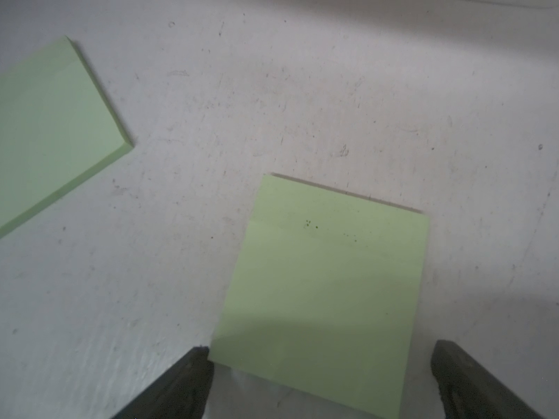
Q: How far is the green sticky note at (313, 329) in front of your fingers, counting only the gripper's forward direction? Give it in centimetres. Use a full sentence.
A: To be level with the green sticky note at (313, 329), the gripper must still advance 0.7 cm.
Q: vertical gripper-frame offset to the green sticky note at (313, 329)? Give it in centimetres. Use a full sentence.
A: On the wrist cam picture, the green sticky note at (313, 329) is away from where the fingers aim, vertically, by 0.4 cm up.
